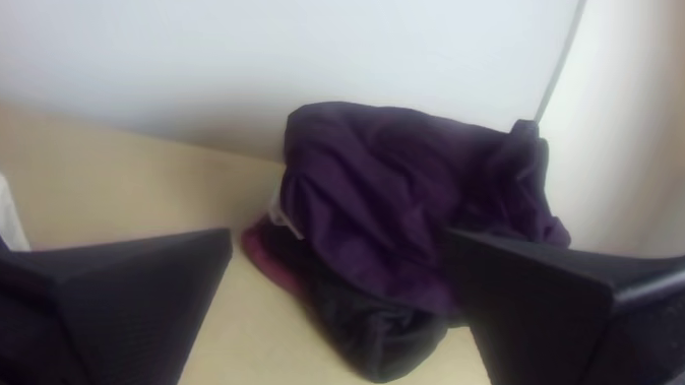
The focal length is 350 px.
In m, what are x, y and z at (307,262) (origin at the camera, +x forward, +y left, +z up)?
(0.322, 0.032, -0.066)

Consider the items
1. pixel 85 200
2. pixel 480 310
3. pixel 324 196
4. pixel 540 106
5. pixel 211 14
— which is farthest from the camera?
pixel 540 106

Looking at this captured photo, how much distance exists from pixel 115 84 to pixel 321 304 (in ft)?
1.77

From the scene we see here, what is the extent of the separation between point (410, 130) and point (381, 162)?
6.0 centimetres

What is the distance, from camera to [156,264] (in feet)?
0.22

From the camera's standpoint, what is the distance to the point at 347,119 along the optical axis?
356mm

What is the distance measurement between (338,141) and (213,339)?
0.20m

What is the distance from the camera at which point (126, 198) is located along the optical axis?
35.4 cm

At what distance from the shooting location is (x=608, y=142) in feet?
2.50

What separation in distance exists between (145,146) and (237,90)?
196 millimetres

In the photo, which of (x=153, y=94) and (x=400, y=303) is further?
(x=153, y=94)

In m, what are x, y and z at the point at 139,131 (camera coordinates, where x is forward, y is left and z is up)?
(0.584, 0.391, 0.107)

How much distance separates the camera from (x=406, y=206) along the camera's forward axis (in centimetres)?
26.9

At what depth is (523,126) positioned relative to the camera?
325 mm

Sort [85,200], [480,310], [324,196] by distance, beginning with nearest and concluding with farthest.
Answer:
[480,310] → [324,196] → [85,200]

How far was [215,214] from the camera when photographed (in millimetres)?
390

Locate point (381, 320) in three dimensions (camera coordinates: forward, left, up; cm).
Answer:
(28.9, -3.4, -11.2)

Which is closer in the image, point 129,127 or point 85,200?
point 85,200

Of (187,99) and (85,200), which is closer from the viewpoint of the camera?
(85,200)

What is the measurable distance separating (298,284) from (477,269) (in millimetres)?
264

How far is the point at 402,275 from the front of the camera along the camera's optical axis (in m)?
0.28

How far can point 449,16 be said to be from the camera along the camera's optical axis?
541 millimetres

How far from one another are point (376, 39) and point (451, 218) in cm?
39.3
